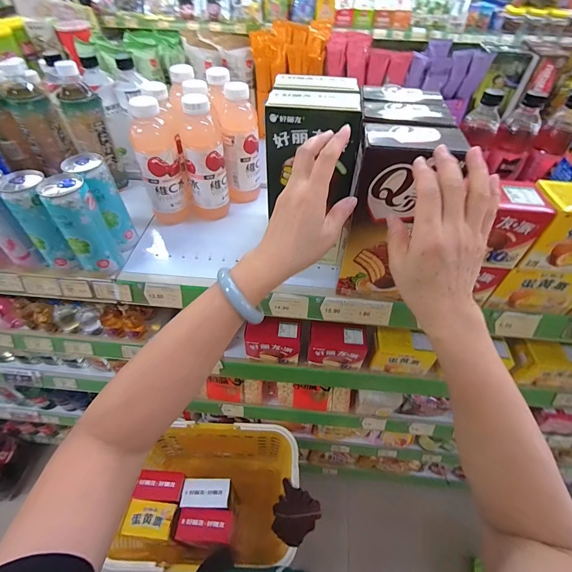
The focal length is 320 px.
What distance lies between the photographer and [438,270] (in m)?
0.278

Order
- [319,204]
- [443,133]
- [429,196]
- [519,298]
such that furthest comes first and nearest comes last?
1. [519,298]
2. [443,133]
3. [319,204]
4. [429,196]

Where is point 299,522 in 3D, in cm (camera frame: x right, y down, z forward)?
(3.0, 51.6, 70.6)

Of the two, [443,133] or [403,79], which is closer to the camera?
[443,133]

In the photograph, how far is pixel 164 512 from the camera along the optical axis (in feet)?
2.382

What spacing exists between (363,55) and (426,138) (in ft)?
1.525

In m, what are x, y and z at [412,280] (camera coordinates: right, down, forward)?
(0.114, -0.005, 0.292)

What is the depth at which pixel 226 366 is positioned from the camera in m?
0.684

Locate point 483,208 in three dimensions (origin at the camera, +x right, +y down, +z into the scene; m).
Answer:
(0.169, -0.067, 0.277)

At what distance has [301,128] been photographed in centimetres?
38.1

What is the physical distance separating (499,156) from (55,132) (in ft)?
2.600

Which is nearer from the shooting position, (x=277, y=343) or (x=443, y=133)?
(x=443, y=133)

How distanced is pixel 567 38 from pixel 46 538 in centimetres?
255.7

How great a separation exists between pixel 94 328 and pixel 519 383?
2.783ft

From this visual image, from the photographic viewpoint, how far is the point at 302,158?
1.039 ft

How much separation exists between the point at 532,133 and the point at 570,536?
1.790 feet

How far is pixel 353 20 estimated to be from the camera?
1.695 metres

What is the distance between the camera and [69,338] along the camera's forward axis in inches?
26.27

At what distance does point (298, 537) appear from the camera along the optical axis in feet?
2.286

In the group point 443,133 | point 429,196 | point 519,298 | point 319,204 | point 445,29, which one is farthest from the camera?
point 445,29

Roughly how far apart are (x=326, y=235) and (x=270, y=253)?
0.057m

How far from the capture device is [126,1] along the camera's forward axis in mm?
1726

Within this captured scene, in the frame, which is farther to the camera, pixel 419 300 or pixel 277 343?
pixel 277 343
